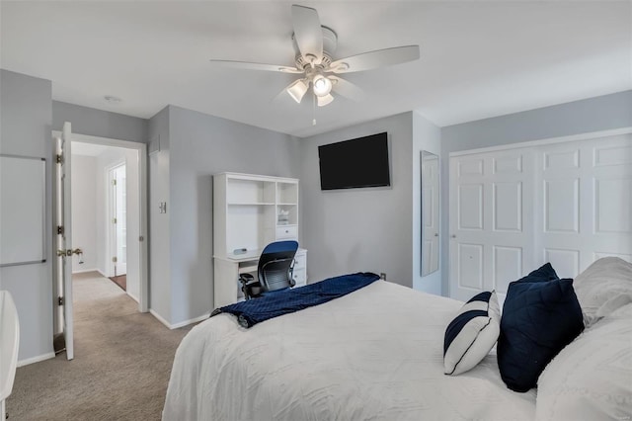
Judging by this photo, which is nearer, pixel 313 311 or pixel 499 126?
pixel 313 311

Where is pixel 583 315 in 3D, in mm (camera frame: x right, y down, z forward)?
(1045, 412, 1093)

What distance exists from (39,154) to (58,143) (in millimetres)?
241

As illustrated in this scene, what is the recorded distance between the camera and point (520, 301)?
43.3 inches

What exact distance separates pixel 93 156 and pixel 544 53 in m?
7.34

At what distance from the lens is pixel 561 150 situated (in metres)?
3.10

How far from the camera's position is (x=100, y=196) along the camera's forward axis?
5730mm

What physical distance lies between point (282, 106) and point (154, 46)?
140 cm

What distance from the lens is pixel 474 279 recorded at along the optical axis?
369cm

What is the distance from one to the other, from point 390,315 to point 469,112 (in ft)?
9.23

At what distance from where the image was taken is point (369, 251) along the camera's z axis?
3.70 metres

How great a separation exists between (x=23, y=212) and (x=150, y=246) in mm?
1319

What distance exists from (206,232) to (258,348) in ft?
7.92

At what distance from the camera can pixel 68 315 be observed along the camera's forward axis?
2.39 m

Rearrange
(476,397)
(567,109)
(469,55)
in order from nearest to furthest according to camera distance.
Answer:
(476,397) < (469,55) < (567,109)

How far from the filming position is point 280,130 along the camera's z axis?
13.7 feet

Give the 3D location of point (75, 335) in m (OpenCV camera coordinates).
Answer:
(-2.51, 1.30, 2.91)

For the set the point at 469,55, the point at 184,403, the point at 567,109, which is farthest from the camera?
the point at 567,109

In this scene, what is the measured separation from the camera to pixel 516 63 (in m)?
2.22

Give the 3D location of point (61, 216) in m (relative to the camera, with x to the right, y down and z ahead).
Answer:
(-2.32, 0.06, 2.55)

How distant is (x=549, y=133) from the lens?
313cm

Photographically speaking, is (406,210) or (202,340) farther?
(406,210)

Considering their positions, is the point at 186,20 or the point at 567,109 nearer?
the point at 186,20
